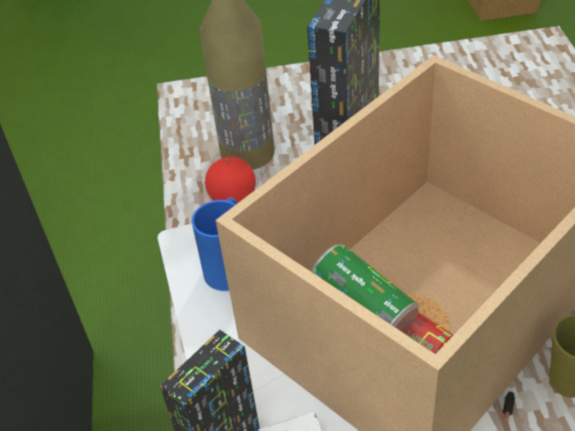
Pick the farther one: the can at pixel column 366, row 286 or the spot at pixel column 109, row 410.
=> the spot at pixel column 109, row 410
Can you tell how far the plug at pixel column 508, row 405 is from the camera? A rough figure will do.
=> approximately 37 inches
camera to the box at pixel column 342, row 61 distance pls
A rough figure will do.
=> approximately 46 inches
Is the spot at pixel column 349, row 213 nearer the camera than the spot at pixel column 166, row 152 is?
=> yes
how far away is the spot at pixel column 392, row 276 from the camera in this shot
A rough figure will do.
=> approximately 44 inches
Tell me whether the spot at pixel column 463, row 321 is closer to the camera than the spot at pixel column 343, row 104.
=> yes
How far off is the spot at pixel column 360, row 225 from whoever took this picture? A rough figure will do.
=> approximately 45 inches
